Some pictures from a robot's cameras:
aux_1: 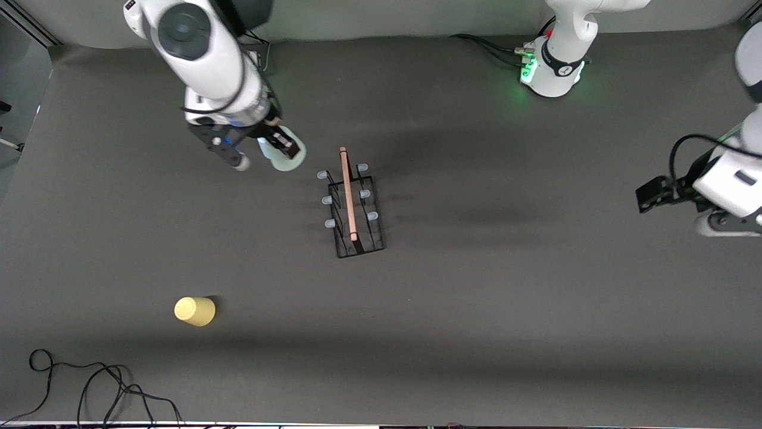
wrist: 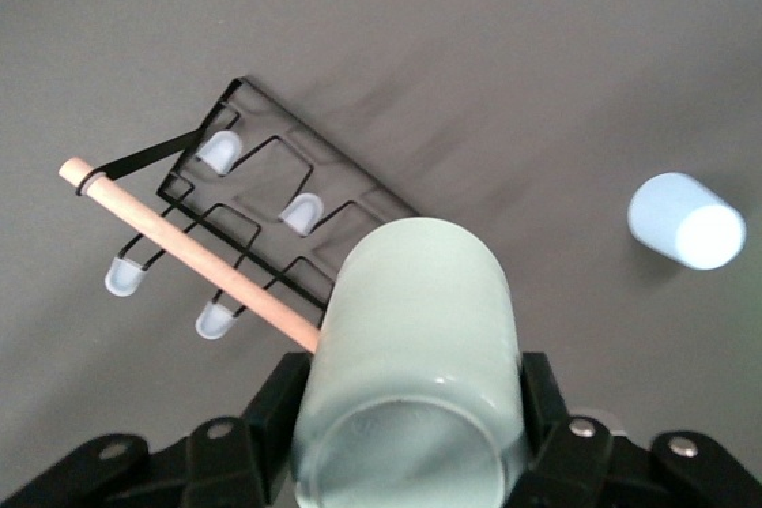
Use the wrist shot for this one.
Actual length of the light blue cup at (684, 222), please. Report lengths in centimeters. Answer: 10.6 cm
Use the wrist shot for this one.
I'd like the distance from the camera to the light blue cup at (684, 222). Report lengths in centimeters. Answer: 42.8 cm
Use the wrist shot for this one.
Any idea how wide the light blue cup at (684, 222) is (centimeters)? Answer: 6.8 cm
